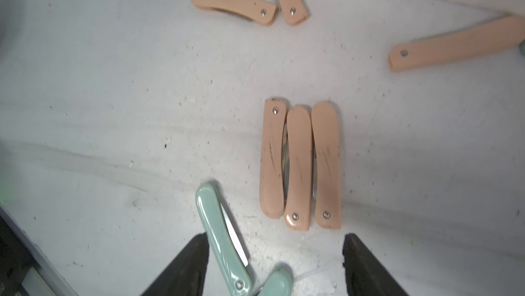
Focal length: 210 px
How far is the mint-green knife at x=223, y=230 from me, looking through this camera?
about 18.4 centimeters
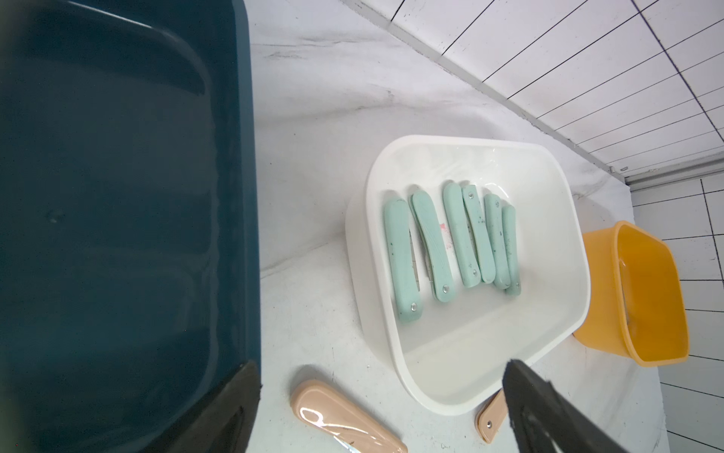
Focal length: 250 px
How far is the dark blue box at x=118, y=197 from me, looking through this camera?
about 13.4 centimeters
